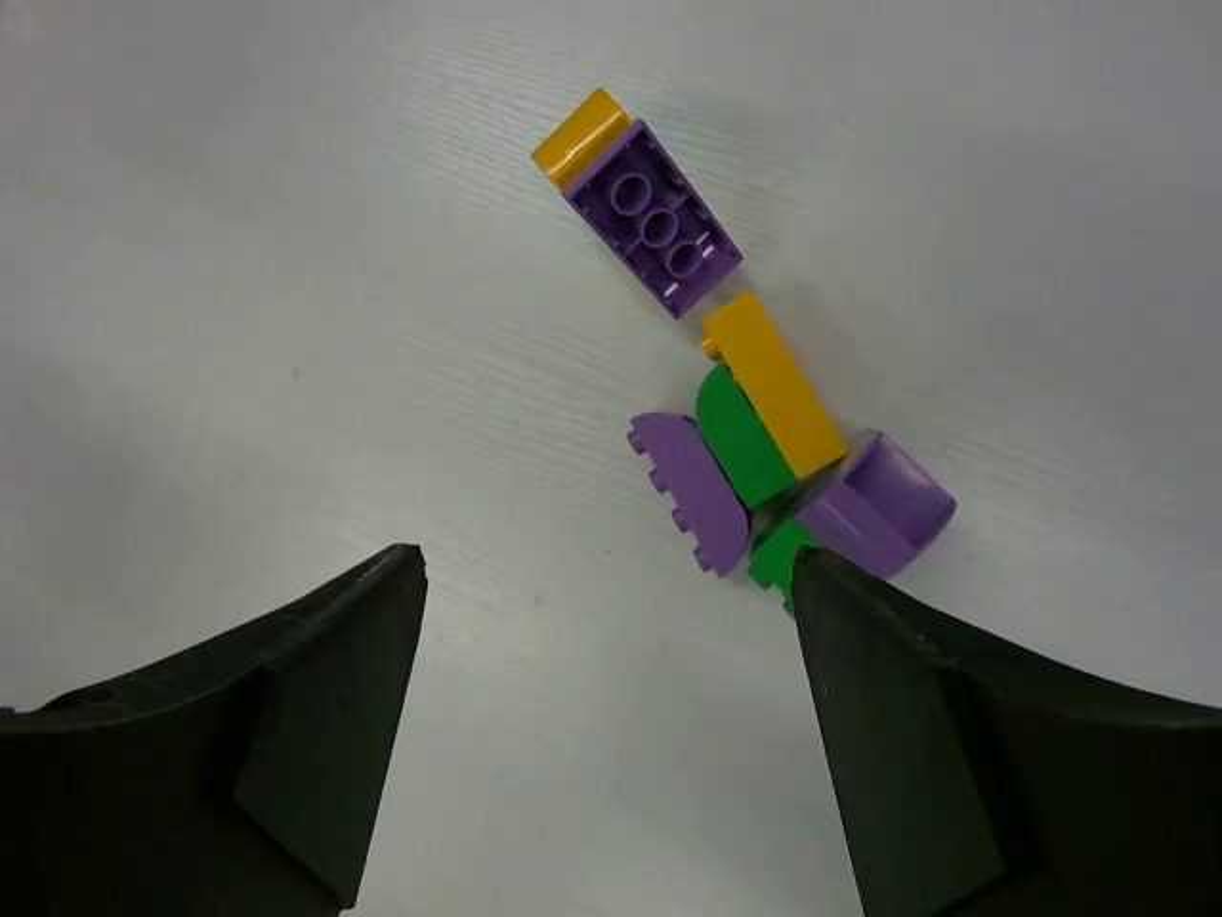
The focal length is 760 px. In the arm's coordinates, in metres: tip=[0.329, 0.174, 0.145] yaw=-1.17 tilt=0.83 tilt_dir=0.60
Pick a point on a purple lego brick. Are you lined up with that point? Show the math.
Purple lego brick: at (634, 195)
Where the gripper would land if lowered straight down: (679, 501)
Error right in the picture ≈ -0.010 m
Error up in the picture ≈ 0.097 m
Picture right, in the arm's axes = (cos(yaw), sin(yaw)) = (cos(-1.17), sin(-1.17)) = (0.390, -0.921)
Picture up, in the arm's axes = (-sin(yaw), cos(yaw)) = (0.921, 0.390)
Move = error right × picture right + error up × picture up = -0.010 × (0.390, -0.921) + 0.097 × (0.921, 0.390) = (0.085, 0.047) m
New position = tip + move = (0.329, 0.174) + (0.085, 0.047) = (0.414, 0.221) m
Length of the move = √(0.085² + 0.047²) = 0.097 m
Lined up (within 0.02 m)? 0.097 ≥ 0.02, so no
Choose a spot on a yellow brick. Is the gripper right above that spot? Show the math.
Yellow brick: at (745, 339)
Where the gripper would land if lowered straight down: (679, 501)
Error right in the picture ≈ 0.022 m
Error up in the picture ≈ 0.055 m
Picture right, in the arm's axes = (cos(yaw), sin(yaw)) = (cos(-1.17), sin(-1.17)) = (0.390, -0.921)
Picture up, in the arm's axes = (-sin(yaw), cos(yaw)) = (0.921, 0.390)
Move = error right × picture right + error up × picture up = 0.022 × (0.390, -0.921) + 0.055 × (0.921, 0.390) = (0.059, 0.001) m
New position = tip + move = (0.329, 0.174) + (0.059, 0.001) = (0.388, 0.175) m
Length of the move = √(0.059² + 0.001²) = 0.059 m
Lined up (within 0.02 m)? 0.059 ≥ 0.02, so no
